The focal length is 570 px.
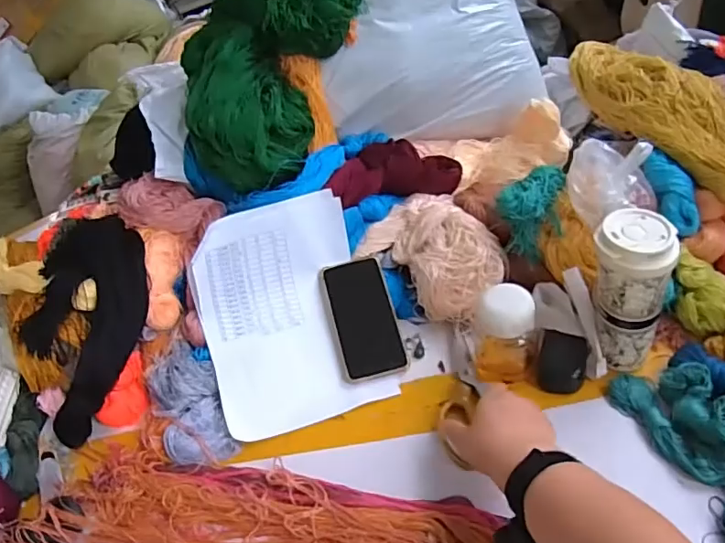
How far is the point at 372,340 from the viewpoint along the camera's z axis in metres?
0.693

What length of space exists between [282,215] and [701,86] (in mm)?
653

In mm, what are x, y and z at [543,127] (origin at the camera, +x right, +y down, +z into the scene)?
(269, -228, 816)

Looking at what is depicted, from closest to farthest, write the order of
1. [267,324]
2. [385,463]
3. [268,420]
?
[385,463] → [268,420] → [267,324]

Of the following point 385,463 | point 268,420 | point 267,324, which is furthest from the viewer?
point 267,324

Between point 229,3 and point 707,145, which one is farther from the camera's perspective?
point 229,3

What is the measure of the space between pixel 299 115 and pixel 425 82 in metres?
0.199

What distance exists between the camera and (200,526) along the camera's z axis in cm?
55.4

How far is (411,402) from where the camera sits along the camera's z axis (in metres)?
0.637

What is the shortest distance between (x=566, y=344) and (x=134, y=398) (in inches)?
22.31

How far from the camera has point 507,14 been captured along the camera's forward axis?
84.4 centimetres

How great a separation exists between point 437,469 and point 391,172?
40.5cm

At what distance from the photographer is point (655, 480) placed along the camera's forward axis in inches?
19.50

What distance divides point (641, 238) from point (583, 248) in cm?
14.5

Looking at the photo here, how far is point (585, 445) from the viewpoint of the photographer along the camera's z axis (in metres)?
0.547

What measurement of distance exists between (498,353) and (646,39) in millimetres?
738

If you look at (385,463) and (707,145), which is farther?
(707,145)

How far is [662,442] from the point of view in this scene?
0.520m

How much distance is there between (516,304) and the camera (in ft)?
1.934

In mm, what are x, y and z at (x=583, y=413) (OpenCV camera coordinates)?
(246, 152, 579)

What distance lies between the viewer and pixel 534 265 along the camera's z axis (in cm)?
68.7

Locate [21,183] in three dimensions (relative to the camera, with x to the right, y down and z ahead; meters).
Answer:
(-1.604, -0.486, 2.319)
